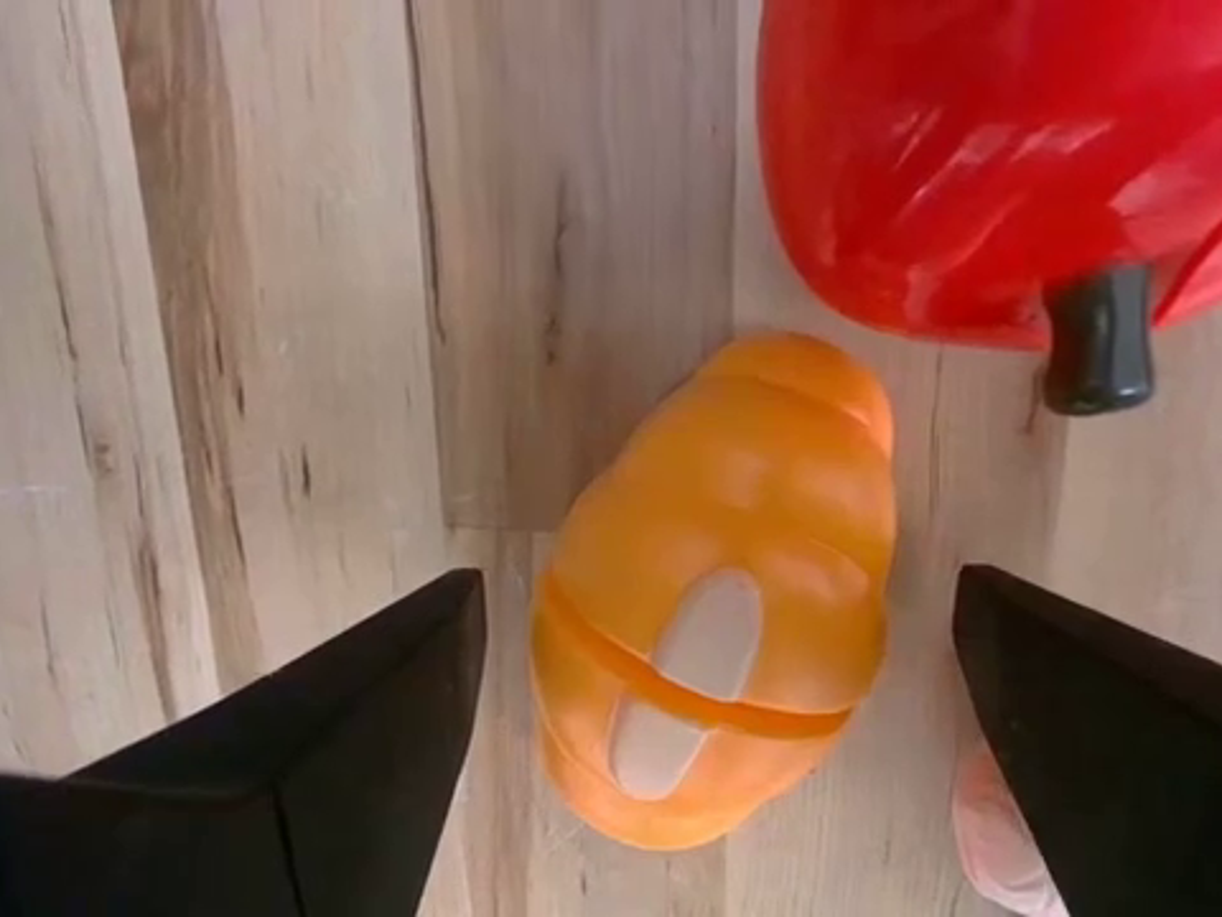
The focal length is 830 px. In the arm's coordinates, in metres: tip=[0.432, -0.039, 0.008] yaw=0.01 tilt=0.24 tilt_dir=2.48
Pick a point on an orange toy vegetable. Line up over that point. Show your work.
Orange toy vegetable: at (714, 592)
Where the gripper would land: (733, 599)
Error right in the picture ~ -0.001 m
Error up in the picture ~ 0.009 m
Picture right, in the arm's axes = (cos(yaw), sin(yaw)) = (cos(0.01), sin(0.01)) = (1.000, 0.010)
Picture up, in the arm's axes = (-sin(yaw), cos(yaw)) = (-0.010, 1.000)
Move = error right * picture right + error up * picture up = -0.001 * (1.000, 0.010) + 0.009 * (-0.010, 1.000) = (-0.001, 0.009) m
Target = tip + move = (0.432, -0.039) + (-0.001, 0.009) = (0.431, -0.030) m
Length of the move = sqrt((-0.001)**2 + 0.009**2) = 0.009 m
Lined up before the move (within 0.02 m)? 0.009 < 0.02, so yes
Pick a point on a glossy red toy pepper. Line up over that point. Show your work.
Glossy red toy pepper: at (1045, 154)
Where the gripper would land: (733, 599)
Error right in the picture ~ 0.024 m
Error up in the picture ~ 0.050 m
Picture right, in the arm's axes = (cos(yaw), sin(yaw)) = (cos(0.01), sin(0.01)) = (1.000, 0.010)
Picture up, in the arm's axes = (-sin(yaw), cos(yaw)) = (-0.010, 1.000)
Move = error right * picture right + error up * picture up = 0.024 * (1.000, 0.010) + 0.050 * (-0.010, 1.000) = (0.024, 0.050) m
Target = tip + move = (0.432, -0.039) + (0.024, 0.050) = (0.456, 0.011) m
Length of the move = sqrt(0.024**2 + 0.050**2) = 0.055 m
Lined up before the move (within 0.02 m)? 0.055 >= 0.02, so no
